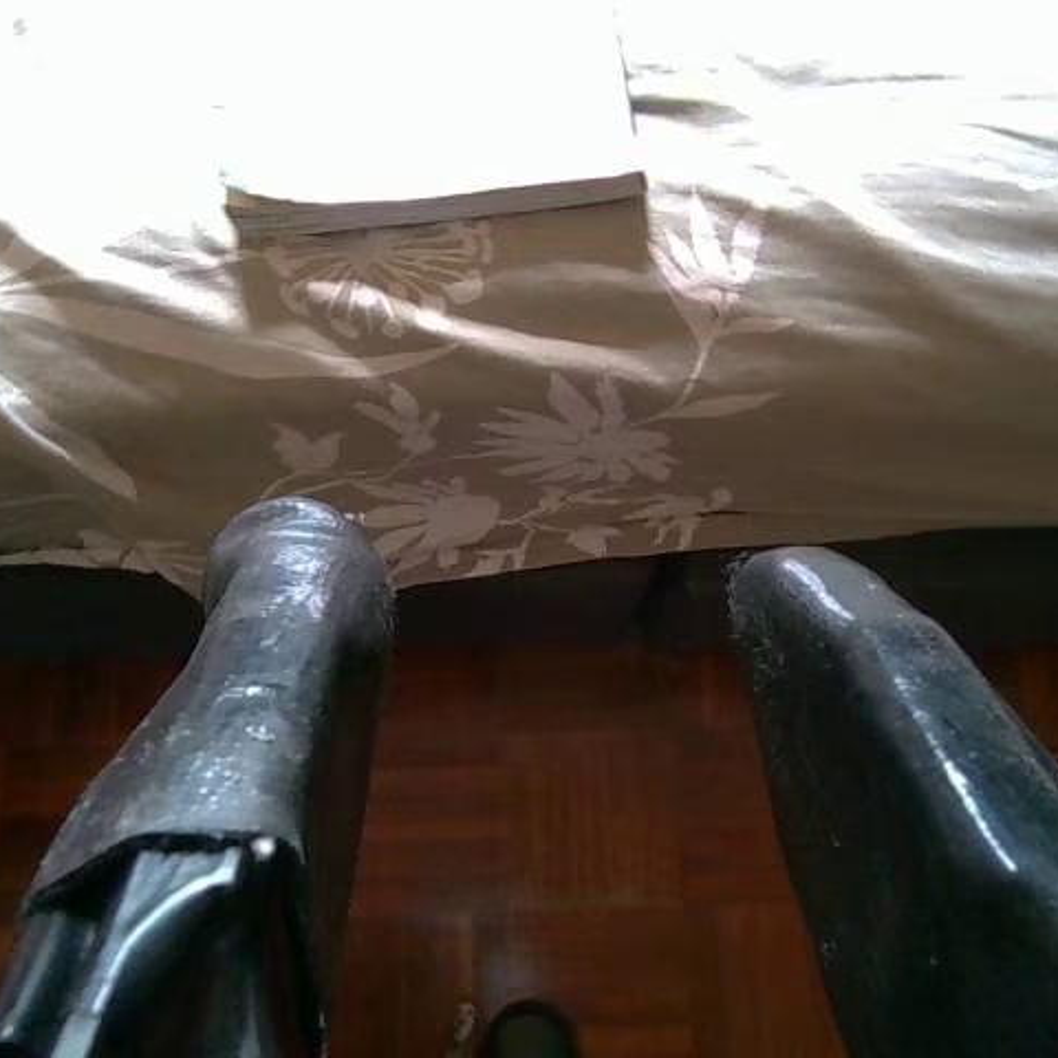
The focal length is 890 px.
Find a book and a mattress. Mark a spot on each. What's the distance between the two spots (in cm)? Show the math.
Book: pixel (373, 111), depth ≈ 29.2 cm
Mattress: pixel (922, 285), depth ≈ 30.4 cm
Offset in the image plane ≈ 19.6 cm
Depth offset = 30.4 - 29.2 = 1.2 cm
Total distance = √(offset in the image plane² + depth offset²) = √(19.6² + 1.2²) = 19.6 cm
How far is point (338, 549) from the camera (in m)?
0.086
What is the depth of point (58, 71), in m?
0.310
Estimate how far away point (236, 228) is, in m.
0.292
